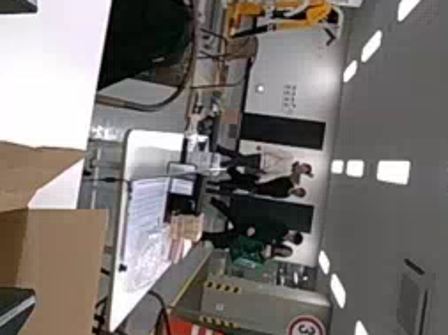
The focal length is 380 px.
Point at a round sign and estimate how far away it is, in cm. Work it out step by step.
Position in the image: (307, 332)
Endpoints: (287, 334), (324, 334)
Span in pixels = 324 - 287 = 37 px
True span ≈ 44.5 cm
Distance = focal length × true span / span in pixels = 380 × 44.5 / 37 = 457.0 cm
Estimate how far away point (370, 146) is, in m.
6.566
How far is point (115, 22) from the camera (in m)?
1.176
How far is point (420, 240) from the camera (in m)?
3.936
